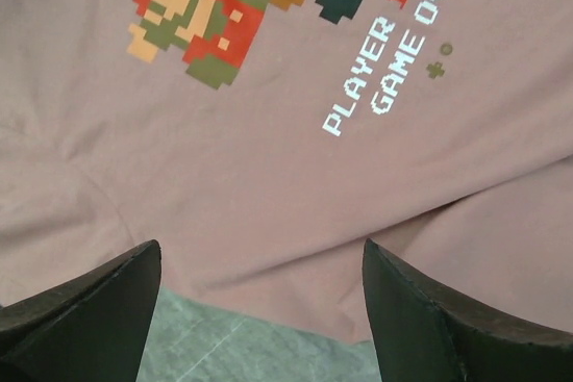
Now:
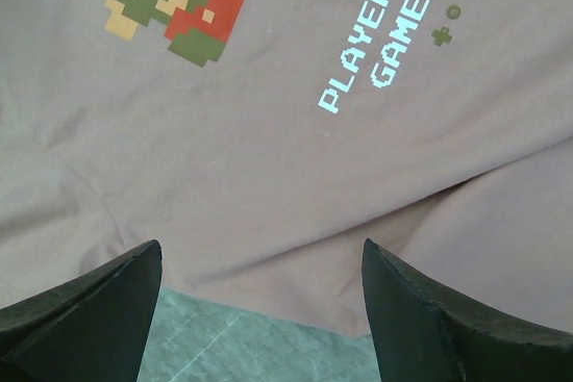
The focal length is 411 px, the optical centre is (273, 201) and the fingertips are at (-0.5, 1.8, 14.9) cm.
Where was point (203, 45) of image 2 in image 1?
[218, 69]
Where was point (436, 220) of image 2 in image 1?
[427, 237]
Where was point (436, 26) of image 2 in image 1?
[430, 61]
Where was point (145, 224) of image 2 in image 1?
[157, 232]
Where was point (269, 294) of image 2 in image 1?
[272, 301]
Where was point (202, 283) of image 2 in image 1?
[209, 290]
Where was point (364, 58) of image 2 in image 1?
[365, 87]
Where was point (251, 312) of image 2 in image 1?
[254, 318]
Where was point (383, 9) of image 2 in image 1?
[383, 44]
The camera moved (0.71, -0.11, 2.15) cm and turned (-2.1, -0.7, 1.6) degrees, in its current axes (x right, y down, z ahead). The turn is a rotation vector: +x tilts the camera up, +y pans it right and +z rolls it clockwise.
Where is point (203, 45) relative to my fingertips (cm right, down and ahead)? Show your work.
In image 1: (218, 69)
Lens distortion: small
Without the rotation = (218, 69) rotated by (2.1, 0.7, -1.6) degrees = (219, 54)
Shift in x = 219 - 203 = 16 px
Pixels from centre = 219 - 273 = -54 px
Depth = (focal length * move right - pixels from centre * move ahead) / shift = (411 * 0.71 - (-54) * 2.15) / 16 = (291.81 - (-116.1)) / 16 = 407.91 / 16 = 25.5 cm
Right of the camera = (x - centre x) * depth / focal length = (203 - 273) * 25.5 / 411 = -4.3 cm
Down from the camera = (y - centre y) * depth / focal length = (45 - 201) * 25.5 / 411 = -9.7 cm
Offset = (right, down, depth) - fingertips = (-4.3, -9.7, 25.5) - (-0.5, 1.8, 14.9) = (-3.8, -11.5, 10.6) cm
If I closed now, would that point be between the fingertips? no
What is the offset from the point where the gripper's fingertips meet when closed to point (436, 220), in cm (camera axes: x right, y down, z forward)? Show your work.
In image 1: (427, 237)
Lens distortion: small
Without the rotation = (427, 237) rotated by (2.1, 0.7, -1.6) degrees = (433, 218)
Shift in x = 433 - 436 = -3 px, too small to triangulate
Depth: about 24.4 cm
Right of the camera = (x - centre x) * depth / focal length = (436 - 273) * 24.4 / 411 = 9.7 cm
Down from the camera = (y - centre y) * depth / focal length = (220 - 201) * 24.4 / 411 = 1.1 cm
Offset = (right, down, depth) - fingertips = (9.7, 1.1, 24.4) - (-0.5, 1.8, 14.9) = (10.2, -0.7, 9.5) cm
If I closed now, would that point be between the fingertips? no
